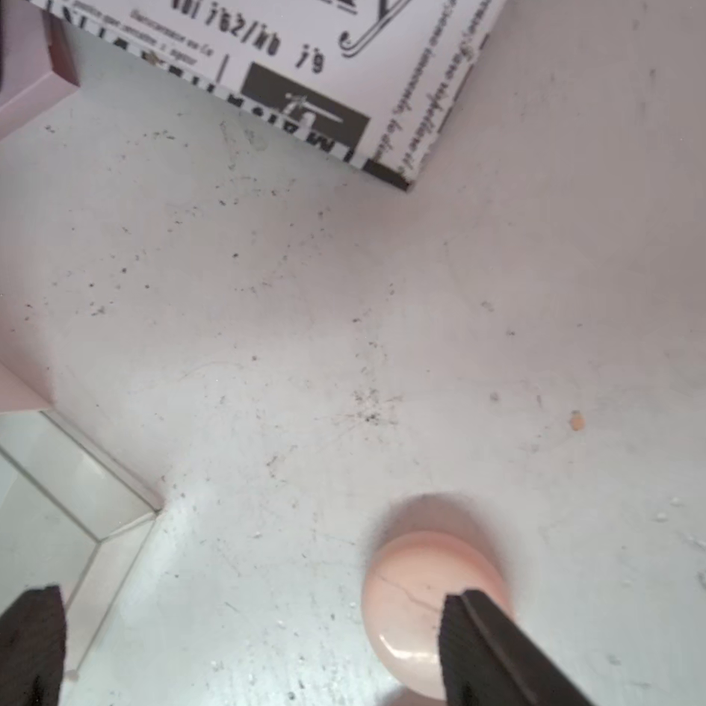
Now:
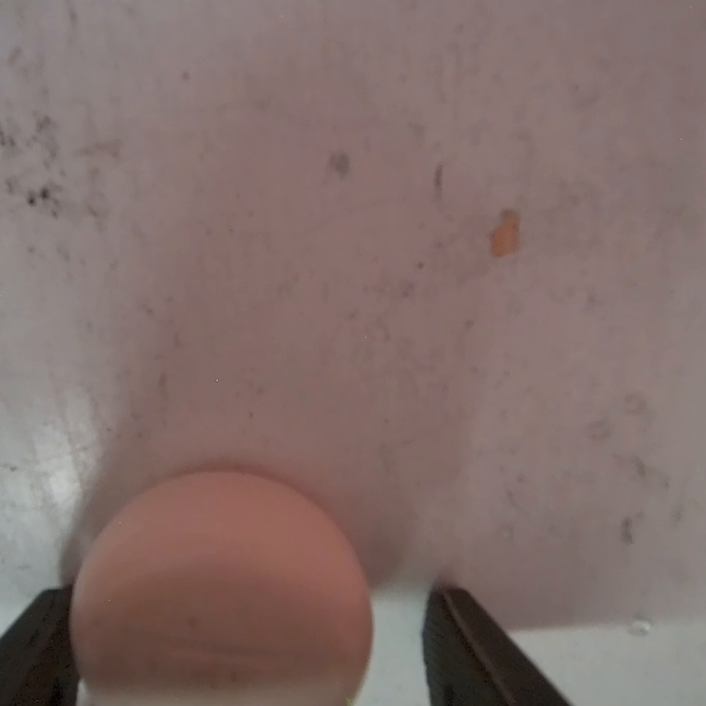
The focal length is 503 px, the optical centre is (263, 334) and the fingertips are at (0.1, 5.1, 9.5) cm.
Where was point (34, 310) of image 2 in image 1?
[366, 465]
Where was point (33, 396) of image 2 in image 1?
[364, 505]
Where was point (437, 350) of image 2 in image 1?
[556, 475]
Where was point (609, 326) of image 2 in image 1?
[643, 459]
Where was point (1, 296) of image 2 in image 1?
[352, 459]
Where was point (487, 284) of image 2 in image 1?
[573, 443]
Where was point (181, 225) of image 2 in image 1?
[429, 426]
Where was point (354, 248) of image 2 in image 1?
[507, 431]
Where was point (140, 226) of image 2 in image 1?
[411, 427]
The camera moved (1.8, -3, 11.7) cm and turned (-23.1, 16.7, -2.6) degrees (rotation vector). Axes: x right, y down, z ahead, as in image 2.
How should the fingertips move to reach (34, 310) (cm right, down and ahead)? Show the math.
Match in image 1: (366, 465)
Lens distortion: small
With the camera's turn undone = (366, 465) rotated by (23.1, -16.7, 2.6) degrees = (214, 258)
Shift in x = 214 - 34 = 180 px
Pixels from centre = 214 - 263 = -49 px
Depth = (focal length * move right - pixels from centre * move ahead) / shift = (503 * 1.8 - (-49) * 11.7) / 180 = (905.4 - (-573.3)) / 180 = 1478.7 / 180 = 8.2 cm
Right of the camera = (x - centre x) * depth / focal length = (34 - 263) * 8.2 / 503 = -3.7 cm
Down from the camera = (y - centre y) * depth / focal length = (310 - 334) * 8.2 / 503 = -0.4 cm
Offset = (right, down, depth) - fingertips = (-3.7, -0.4, 8.2) - (0.1, 5.1, 9.5) = (-3.8, -5.5, -1.3) cm
Would closing now pinch that exact spot? no
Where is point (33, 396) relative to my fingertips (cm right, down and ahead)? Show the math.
Match in image 1: (364, 505)
Lens distortion: small
With the camera's turn undone = (364, 505) rotated by (23.1, -16.7, 2.6) degrees = (210, 295)
Shift in x = 210 - 33 = 177 px
Pixels from centre = 210 - 263 = -53 px
Depth = (focal length * move right - pixels from centre * move ahead) / shift = (503 * 1.8 - (-53) * 11.7) / 177 = (905.4 - (-620.1)) / 177 = 1525.5 / 177 = 8.6 cm
Right of the camera = (x - centre x) * depth / focal length = (33 - 263) * 8.6 / 503 = -3.9 cm
Down from the camera = (y - centre y) * depth / focal length = (396 - 334) * 8.6 / 503 = 1.1 cm
Offset = (right, down, depth) - fingertips = (-3.9, 1.1, 8.6) - (0.1, 5.1, 9.5) = (-4.0, -4.0, -0.9) cm
Would closing now pinch that exact spot? no
